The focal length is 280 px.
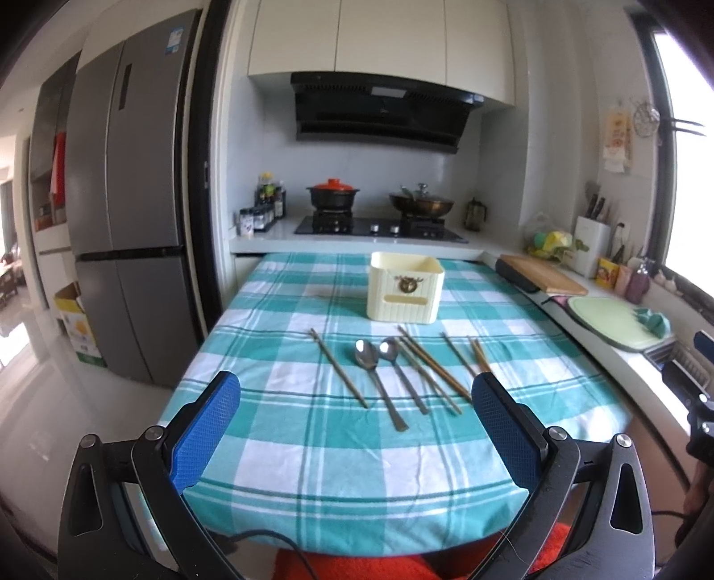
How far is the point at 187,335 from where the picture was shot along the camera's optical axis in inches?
42.48

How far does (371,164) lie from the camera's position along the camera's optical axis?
1.434 metres

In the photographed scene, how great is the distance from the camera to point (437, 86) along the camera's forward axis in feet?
3.097

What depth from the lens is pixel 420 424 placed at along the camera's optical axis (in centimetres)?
35.6

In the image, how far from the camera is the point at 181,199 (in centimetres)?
84.0

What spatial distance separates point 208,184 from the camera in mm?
819

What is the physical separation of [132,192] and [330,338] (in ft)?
3.386

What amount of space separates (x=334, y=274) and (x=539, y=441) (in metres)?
0.818

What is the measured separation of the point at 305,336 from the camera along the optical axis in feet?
1.806

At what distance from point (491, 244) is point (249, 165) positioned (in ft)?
3.969

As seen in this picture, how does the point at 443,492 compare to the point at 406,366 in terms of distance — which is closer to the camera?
the point at 443,492

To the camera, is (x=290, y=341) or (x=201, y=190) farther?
(x=201, y=190)

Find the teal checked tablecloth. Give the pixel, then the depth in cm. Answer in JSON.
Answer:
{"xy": [286, 446], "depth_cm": 31.1}

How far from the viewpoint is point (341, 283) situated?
807mm

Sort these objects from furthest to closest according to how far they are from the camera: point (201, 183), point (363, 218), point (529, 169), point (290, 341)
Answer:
point (363, 218)
point (529, 169)
point (201, 183)
point (290, 341)

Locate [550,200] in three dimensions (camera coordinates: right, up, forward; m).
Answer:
(0.946, 0.460, 1.022)

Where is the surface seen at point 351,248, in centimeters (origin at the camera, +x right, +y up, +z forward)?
(-1.0, 17.9, 103.3)

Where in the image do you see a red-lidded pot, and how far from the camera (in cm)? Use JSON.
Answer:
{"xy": [333, 194], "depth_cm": 116.8}

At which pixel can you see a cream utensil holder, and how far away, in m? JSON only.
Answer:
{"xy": [405, 292], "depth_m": 0.586}

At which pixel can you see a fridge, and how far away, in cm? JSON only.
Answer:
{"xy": [130, 201], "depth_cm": 81.0}

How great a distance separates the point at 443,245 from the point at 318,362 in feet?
2.605
